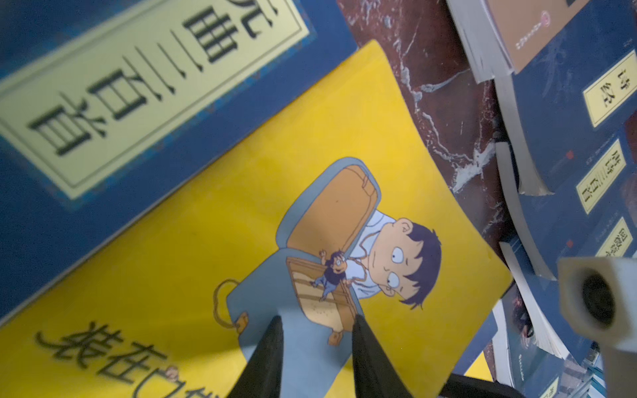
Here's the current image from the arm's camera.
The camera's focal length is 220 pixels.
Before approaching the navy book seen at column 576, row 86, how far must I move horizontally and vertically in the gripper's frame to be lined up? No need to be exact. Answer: Right: 202 millimeters; up: 83 millimeters.
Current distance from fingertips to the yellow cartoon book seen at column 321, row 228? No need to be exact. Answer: 38 millimeters.
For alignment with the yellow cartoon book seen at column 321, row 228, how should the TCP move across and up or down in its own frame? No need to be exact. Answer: Right: 2 millimeters; up: 32 millimeters.
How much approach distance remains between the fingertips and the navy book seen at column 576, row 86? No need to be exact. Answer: 130 millimeters.
